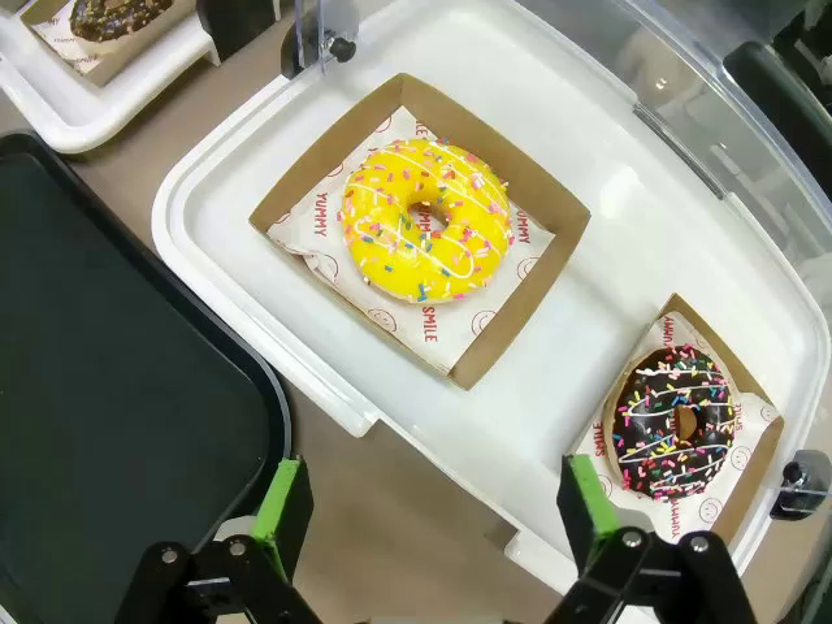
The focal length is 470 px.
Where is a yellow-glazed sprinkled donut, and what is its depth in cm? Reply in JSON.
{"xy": [414, 265], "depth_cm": 22.7}
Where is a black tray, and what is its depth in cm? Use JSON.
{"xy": [146, 429], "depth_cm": 23.1}
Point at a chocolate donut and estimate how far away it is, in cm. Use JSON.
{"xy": [674, 419], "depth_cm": 23.4}
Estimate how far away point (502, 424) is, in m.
0.256
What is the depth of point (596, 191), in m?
0.296
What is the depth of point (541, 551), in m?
0.225
